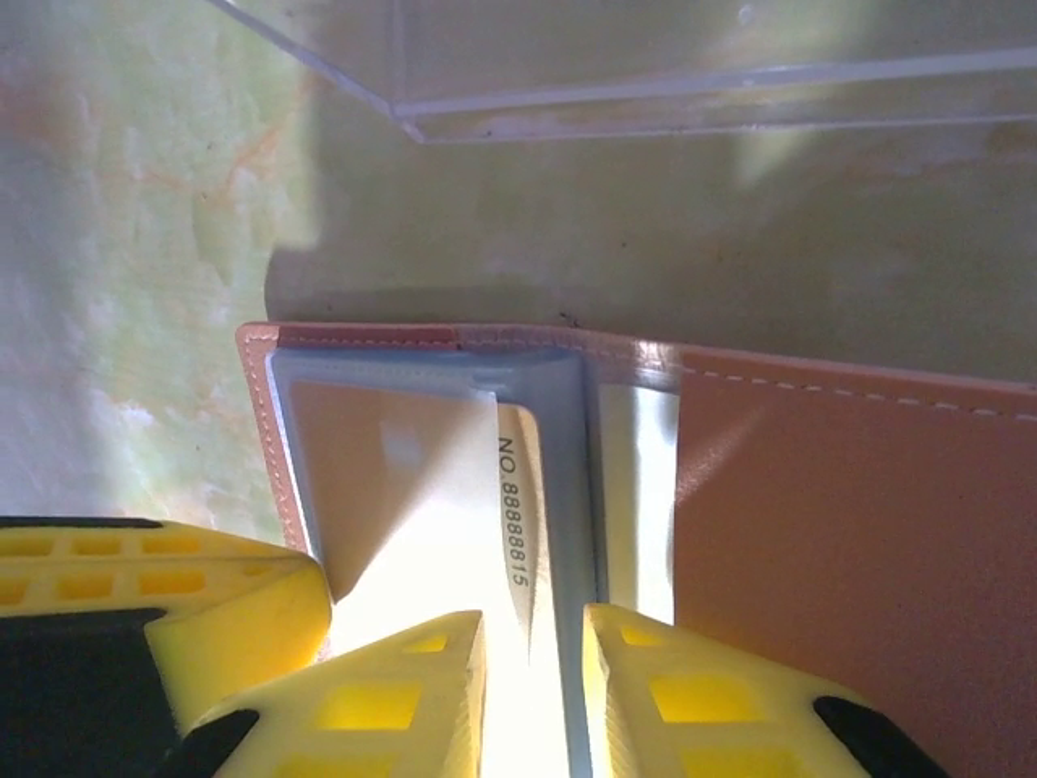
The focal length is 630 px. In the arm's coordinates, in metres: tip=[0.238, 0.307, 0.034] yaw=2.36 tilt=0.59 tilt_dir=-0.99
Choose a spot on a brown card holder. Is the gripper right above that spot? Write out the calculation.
Brown card holder: pixel (854, 503)
Going straight down, the gripper lands at: (549, 621)
Gap right in the picture: about 0.038 m
Gap up in the picture: about 0.026 m
Picture right, in the arm's axes = (cos(yaw), sin(yaw)) = (cos(2.36), sin(2.36)) = (-0.710, 0.704)
Picture up, in the arm's axes = (-sin(yaw), cos(yaw)) = (-0.704, -0.710)
Move = gap right * picture right + gap up * picture up = 0.038 * (-0.710, 0.704) + 0.026 * (-0.704, -0.710) = (-0.045, 0.008) m
Goal = tip + move = (0.238, 0.307) + (-0.045, 0.008) = (0.193, 0.315) m
Length of the move = sqrt((-0.045)^2 + 0.008^2) = 0.046 m
Lined up (within 0.02 m)? 0.046 >= 0.02, so no
